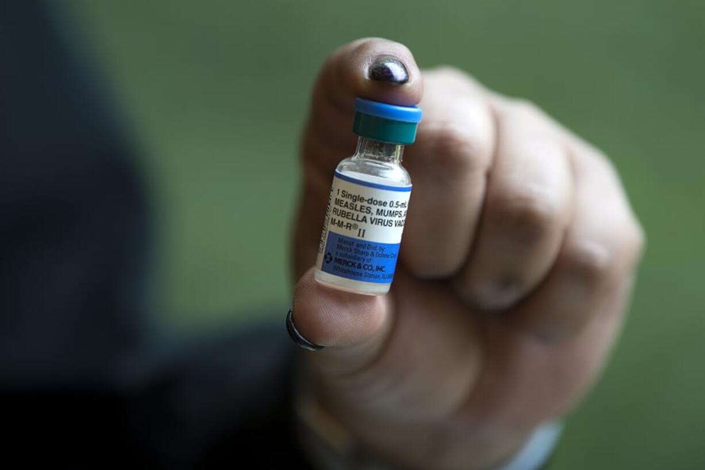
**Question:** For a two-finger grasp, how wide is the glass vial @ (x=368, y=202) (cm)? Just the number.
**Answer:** 1.7

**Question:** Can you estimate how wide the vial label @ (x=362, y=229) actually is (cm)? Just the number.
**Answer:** 1.7

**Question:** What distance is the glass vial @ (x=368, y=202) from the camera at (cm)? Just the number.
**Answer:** 21.7

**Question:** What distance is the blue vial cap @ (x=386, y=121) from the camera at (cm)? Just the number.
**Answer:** 21.7

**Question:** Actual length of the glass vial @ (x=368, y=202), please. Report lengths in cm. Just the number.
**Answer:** 4.1

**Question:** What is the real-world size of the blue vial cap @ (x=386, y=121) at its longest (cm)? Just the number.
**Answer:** 1.3

